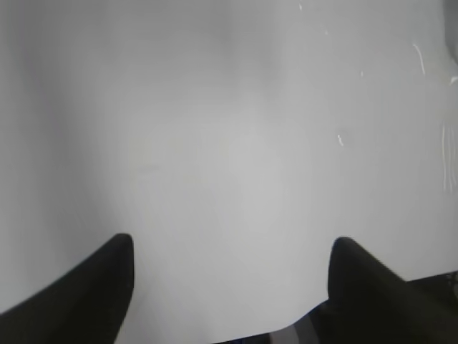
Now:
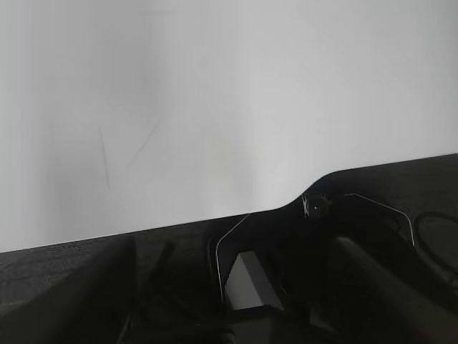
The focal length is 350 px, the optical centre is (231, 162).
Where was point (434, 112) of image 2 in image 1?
[419, 246]
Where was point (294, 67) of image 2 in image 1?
[263, 207]
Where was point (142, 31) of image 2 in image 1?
[95, 180]
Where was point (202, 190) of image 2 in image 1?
[184, 323]
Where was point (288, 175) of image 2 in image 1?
[266, 308]
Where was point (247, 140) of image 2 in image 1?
[221, 279]
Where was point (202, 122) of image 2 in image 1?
[174, 265]
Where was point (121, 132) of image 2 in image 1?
hidden
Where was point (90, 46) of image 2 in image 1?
[45, 200]
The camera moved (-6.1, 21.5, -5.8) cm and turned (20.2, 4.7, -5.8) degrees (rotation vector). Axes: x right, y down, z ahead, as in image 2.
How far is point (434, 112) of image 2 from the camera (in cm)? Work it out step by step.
Match in image 1: (419, 246)
Lens distortion: small
Corrected for the turn = (419, 246) rotated by (-20.2, -4.7, 5.8) degrees = (395, 409)
Disparity in y = 409 - 112 = 297 px
Pixels from centre = 409 - 162 = 247 px
Depth = (focal length * move down - pixels from centre * move ahead) / disparity = (350 * 21.5 - 247 * (-5.8)) / 297 = (7525 - (-1432.6)) / 297 = 8957.6 / 297 = 30.2 cm
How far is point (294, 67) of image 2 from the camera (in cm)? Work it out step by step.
Match in image 1: (263, 207)
Lens distortion: small
Corrected for the turn = (263, 207) rotated by (-20.2, -4.7, 5.8) degrees = (224, 346)
Disparity in y = 346 - 67 = 279 px
Pixels from centre = 346 - 162 = 184 px
Depth = (focal length * move down - pixels from centre * move ahead) / disparity = (350 * 21.5 - 184 * (-5.8)) / 279 = (7525 - (-1067.2)) / 279 = 8592.2 / 279 = 30.8 cm
